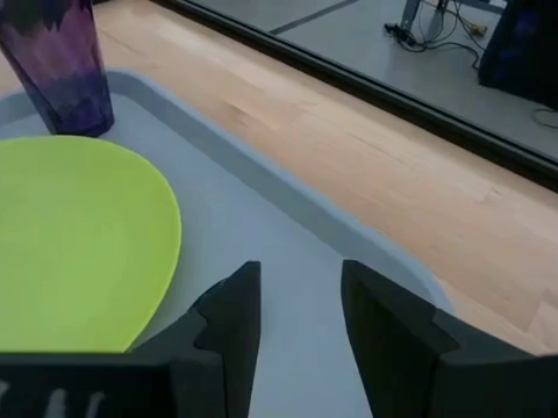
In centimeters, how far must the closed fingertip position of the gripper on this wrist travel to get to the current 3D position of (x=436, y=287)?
16.3

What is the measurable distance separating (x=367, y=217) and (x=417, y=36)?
265.4 centimetres

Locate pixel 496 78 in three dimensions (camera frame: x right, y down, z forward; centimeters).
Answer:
(122.7, -73.7, 217.0)

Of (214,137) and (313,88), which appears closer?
(214,137)

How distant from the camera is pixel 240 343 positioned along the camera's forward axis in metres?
0.070

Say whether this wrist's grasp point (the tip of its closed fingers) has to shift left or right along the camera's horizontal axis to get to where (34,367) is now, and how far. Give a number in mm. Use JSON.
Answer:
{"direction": "left", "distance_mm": 29}

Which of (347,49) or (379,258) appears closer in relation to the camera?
(379,258)

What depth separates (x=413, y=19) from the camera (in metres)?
2.505

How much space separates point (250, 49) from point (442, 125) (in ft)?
0.862

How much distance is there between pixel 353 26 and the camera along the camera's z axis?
103.13 inches

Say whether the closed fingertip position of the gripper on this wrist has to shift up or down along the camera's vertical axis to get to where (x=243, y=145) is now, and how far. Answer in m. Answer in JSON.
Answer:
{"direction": "up", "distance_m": 0.073}

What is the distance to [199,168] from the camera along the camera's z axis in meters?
0.332

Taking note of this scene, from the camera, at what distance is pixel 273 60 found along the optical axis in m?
0.476

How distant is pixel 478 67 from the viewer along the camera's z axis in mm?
2281

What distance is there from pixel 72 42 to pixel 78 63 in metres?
0.018

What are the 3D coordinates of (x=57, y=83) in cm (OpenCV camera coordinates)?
(-18.5, -10.5, 30.5)

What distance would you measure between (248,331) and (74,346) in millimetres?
188

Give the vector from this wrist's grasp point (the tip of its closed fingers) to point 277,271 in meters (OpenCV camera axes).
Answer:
(-0.007, 0.025, 0.157)

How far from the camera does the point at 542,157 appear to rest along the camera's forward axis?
34.2 centimetres

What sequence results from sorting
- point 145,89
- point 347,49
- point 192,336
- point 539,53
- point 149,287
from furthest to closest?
point 347,49
point 539,53
point 145,89
point 149,287
point 192,336

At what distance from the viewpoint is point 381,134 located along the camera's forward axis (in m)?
0.382

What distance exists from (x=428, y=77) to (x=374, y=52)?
380 millimetres

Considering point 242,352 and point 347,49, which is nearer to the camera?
point 242,352

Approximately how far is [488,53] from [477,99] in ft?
0.972

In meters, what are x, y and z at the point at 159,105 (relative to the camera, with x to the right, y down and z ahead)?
(-0.119, -0.104, 0.371)

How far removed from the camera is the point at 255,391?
0.211 meters

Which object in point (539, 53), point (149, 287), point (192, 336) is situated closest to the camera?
point (192, 336)
